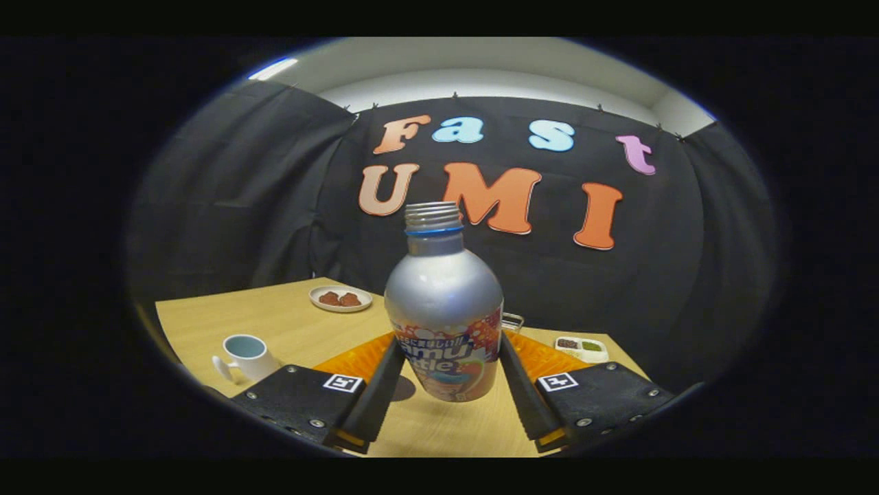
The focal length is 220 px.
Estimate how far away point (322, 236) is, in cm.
104.1
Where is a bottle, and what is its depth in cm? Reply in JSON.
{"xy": [444, 309], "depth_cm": 10.1}
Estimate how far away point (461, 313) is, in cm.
10.2
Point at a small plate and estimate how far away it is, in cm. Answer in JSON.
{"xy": [340, 298], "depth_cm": 69.4}
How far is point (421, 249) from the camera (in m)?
0.111
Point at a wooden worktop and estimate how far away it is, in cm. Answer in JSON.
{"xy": [288, 323], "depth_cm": 44.6}
